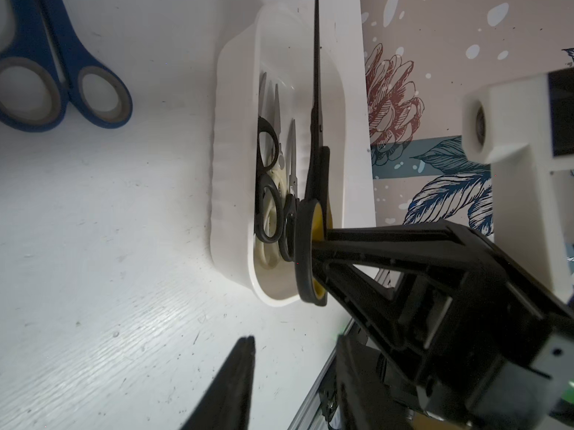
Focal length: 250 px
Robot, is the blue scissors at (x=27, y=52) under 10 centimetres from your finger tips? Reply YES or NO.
NO
